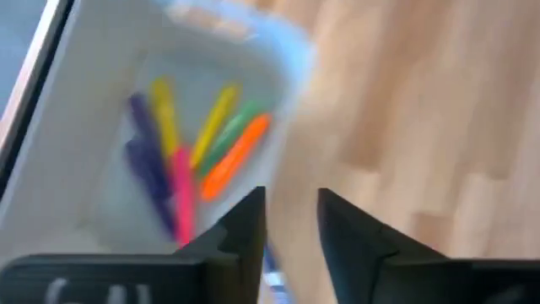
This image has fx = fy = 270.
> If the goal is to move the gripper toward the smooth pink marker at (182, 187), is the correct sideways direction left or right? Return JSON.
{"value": "left"}
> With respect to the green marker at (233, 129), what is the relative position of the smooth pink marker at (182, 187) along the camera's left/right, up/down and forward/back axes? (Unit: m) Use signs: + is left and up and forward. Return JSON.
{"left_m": 0.039, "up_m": -0.047, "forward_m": -0.011}
